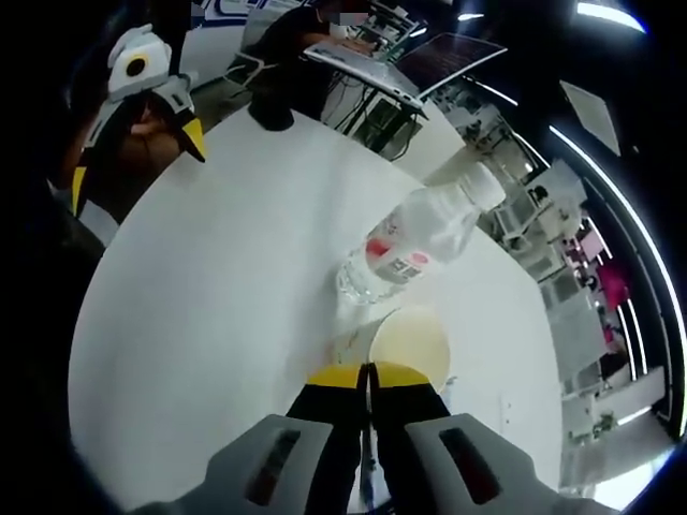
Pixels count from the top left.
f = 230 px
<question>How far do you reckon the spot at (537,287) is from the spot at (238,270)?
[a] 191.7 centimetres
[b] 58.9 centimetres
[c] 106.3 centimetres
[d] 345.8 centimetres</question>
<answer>[c] 106.3 centimetres</answer>
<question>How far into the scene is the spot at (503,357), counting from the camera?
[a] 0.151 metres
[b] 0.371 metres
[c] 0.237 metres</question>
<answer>[b] 0.371 metres</answer>
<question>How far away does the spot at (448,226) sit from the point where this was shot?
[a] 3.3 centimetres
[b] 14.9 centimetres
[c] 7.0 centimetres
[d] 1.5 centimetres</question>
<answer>[b] 14.9 centimetres</answer>
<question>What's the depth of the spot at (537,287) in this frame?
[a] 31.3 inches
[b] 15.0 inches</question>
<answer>[a] 31.3 inches</answer>
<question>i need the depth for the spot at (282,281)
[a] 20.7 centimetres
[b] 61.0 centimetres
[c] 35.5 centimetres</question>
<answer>[a] 20.7 centimetres</answer>
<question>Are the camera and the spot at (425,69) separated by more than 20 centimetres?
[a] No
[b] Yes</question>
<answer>[b] Yes</answer>
